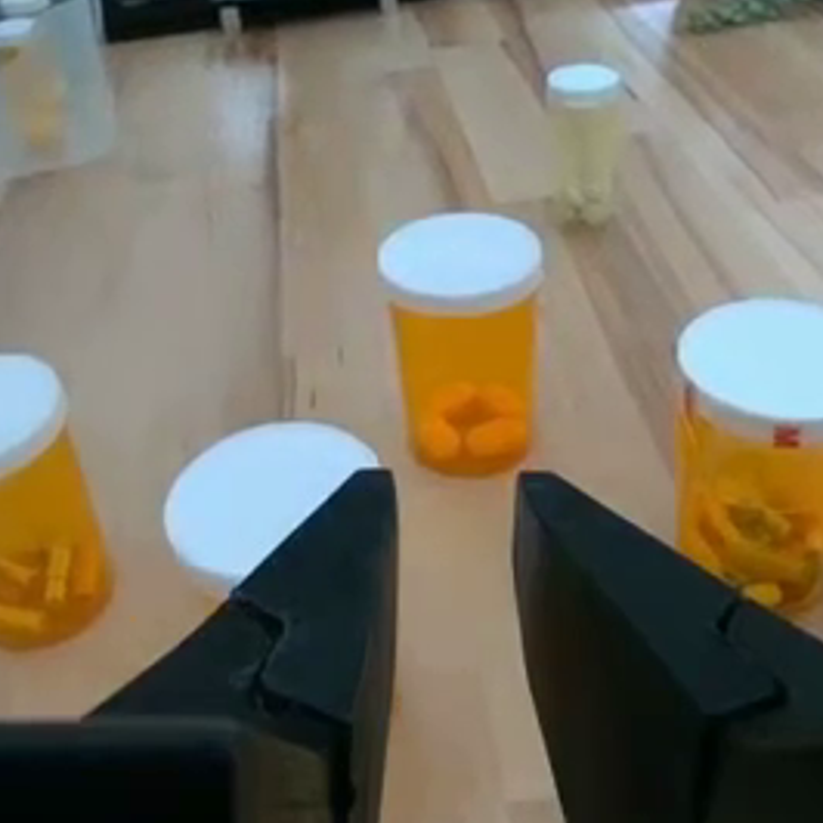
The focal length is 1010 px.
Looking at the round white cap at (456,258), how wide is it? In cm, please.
4.4 cm
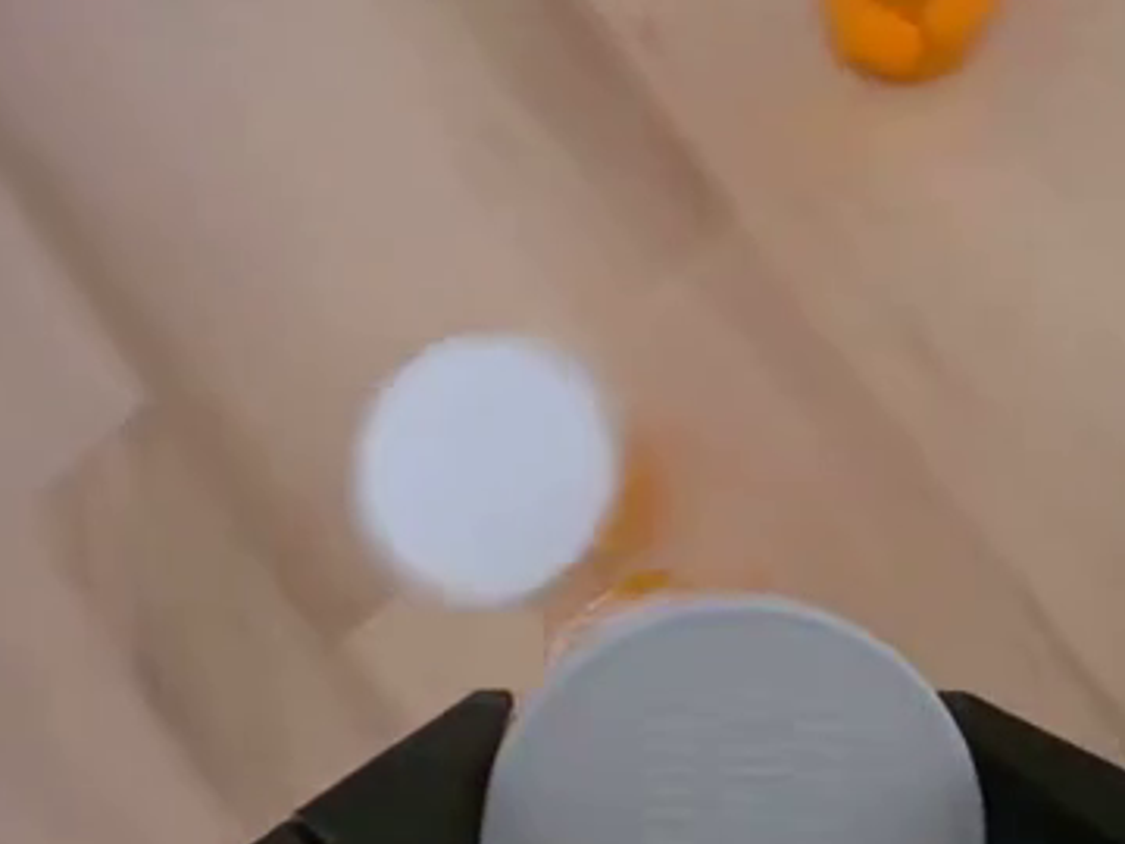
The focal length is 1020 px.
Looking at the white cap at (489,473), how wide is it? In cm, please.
4.5 cm
